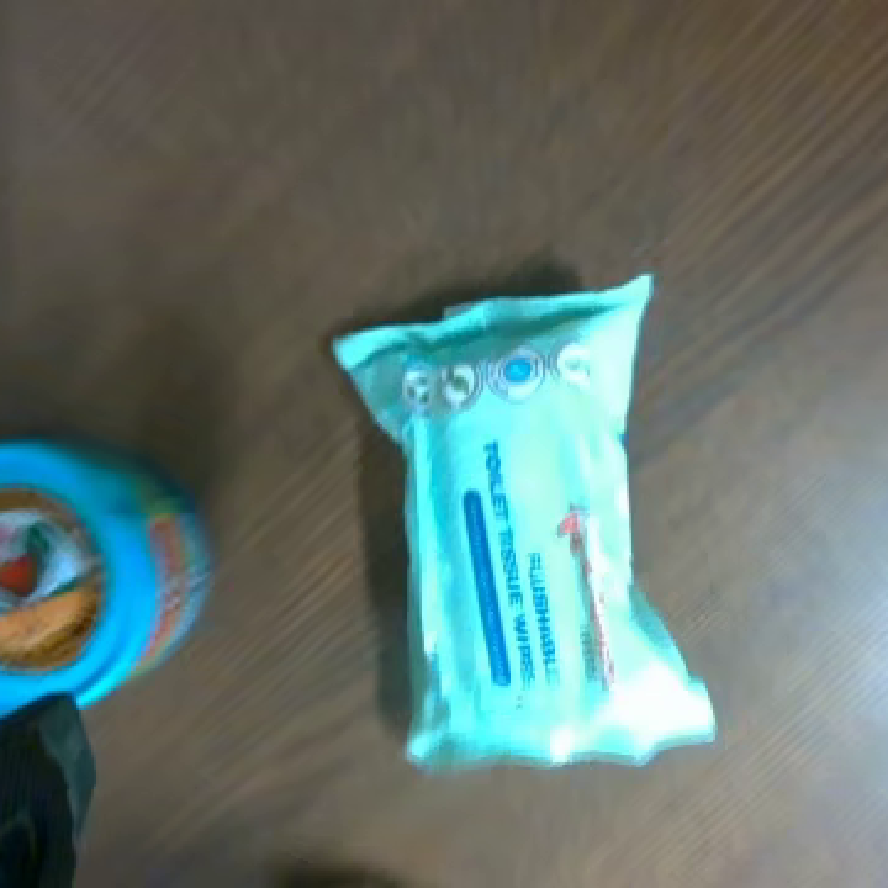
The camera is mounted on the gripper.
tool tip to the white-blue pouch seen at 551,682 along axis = 8.4 cm
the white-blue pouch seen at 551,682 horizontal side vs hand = right
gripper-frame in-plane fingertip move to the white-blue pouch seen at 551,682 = 1.1 cm to the right, 6.6 cm down
